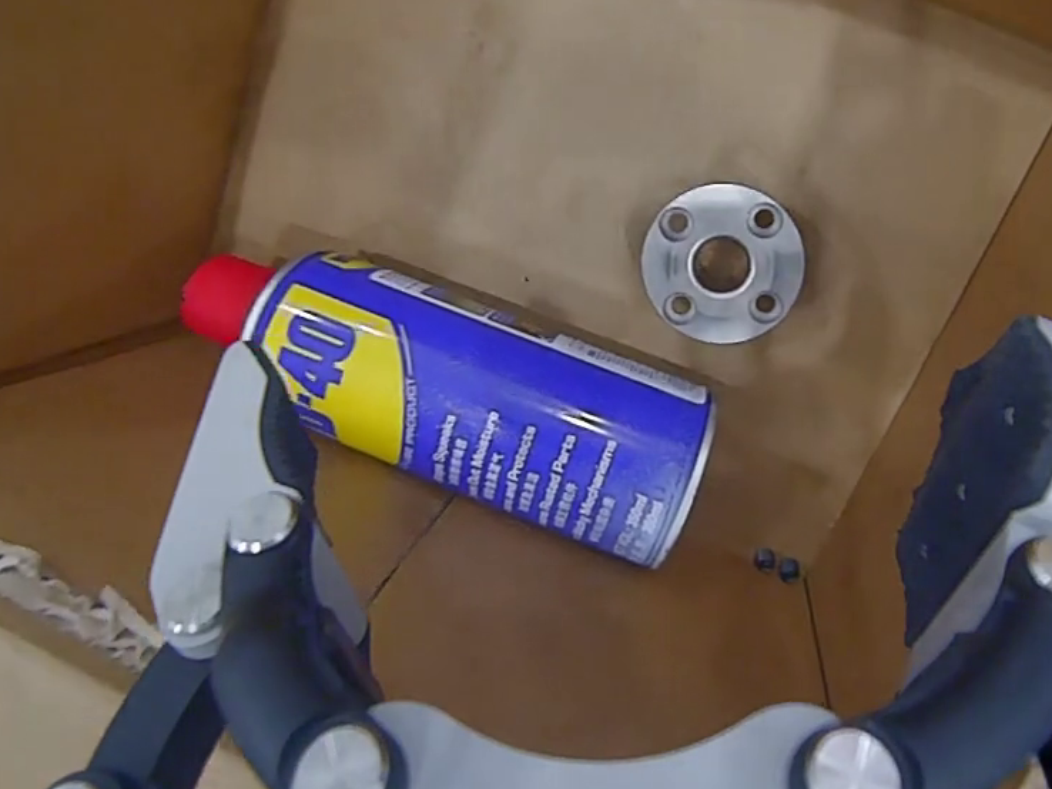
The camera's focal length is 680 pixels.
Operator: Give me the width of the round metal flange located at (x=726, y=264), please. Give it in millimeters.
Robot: around 56 millimeters
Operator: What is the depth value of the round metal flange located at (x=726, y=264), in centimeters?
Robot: around 24.4 centimeters
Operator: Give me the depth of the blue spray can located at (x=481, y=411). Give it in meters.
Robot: around 0.216 meters
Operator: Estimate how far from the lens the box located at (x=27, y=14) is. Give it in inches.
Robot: around 7.0 inches
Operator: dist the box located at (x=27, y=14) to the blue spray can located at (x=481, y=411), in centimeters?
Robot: around 16.9 centimeters
